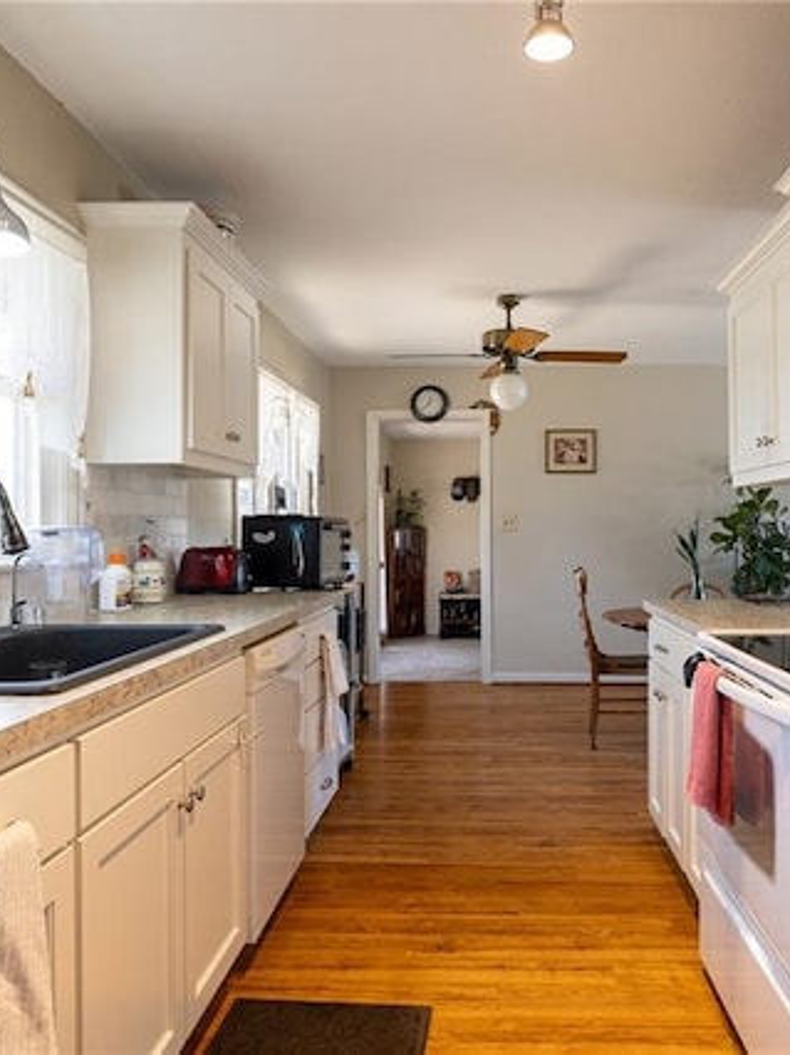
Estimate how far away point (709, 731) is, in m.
1.788
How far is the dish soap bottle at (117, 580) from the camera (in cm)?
241.8
